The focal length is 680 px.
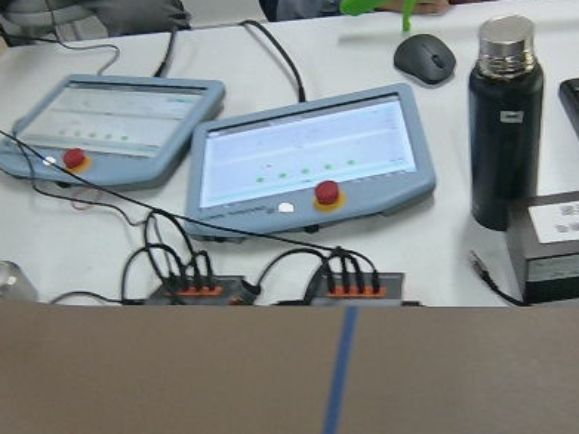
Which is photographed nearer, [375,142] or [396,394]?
[396,394]

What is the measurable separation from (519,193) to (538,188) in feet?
0.115

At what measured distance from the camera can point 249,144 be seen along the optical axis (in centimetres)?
83.2

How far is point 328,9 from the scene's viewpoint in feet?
3.863

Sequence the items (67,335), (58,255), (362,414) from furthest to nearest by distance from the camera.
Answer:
(58,255)
(67,335)
(362,414)

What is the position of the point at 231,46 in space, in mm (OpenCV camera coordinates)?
(-87, -259, 1052)

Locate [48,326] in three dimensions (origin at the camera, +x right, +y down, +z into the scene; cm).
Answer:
(-19.9, 9.1, 57.7)

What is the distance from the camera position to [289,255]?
0.703 meters

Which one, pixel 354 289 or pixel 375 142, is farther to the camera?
pixel 375 142

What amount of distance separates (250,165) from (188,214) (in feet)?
0.323

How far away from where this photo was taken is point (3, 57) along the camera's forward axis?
3.675 ft

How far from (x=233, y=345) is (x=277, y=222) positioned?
21.1cm

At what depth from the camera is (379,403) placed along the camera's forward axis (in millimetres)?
483

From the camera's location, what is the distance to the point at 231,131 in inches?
33.77

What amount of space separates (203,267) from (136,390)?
210mm

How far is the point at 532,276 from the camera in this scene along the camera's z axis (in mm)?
595

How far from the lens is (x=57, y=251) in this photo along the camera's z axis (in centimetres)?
78.8

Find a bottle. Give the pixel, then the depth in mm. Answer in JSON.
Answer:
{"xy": [505, 120], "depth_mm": 601}
